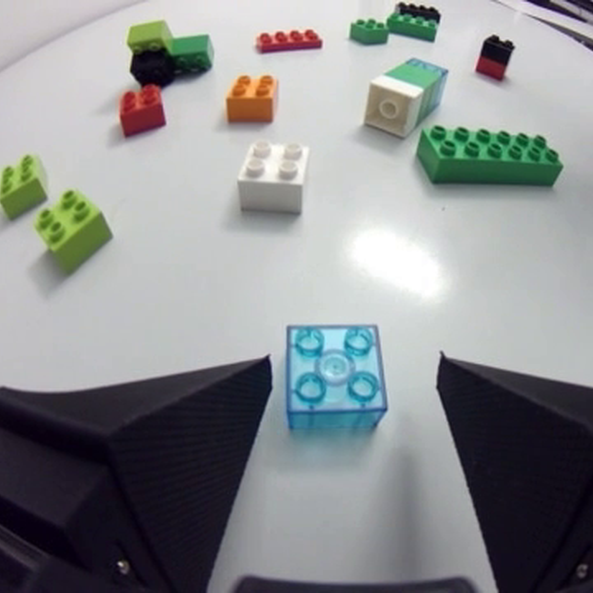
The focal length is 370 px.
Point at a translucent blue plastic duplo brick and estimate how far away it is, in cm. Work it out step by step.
Location: (333, 378)
Edge pixels: (288, 378), (383, 375)
Size in pixels = sqrt((383 - 288)^2 + (378 - 375)^2) = 95 px
True size ≈ 3.0 cm
Distance from the camera = focal length * true size / size in pixels = 370 * 3.0 / 95 = 11.7 cm
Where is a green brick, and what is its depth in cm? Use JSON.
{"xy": [465, 157], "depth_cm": 19.8}
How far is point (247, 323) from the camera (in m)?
0.143
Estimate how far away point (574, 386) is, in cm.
6.6
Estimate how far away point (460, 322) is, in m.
0.154
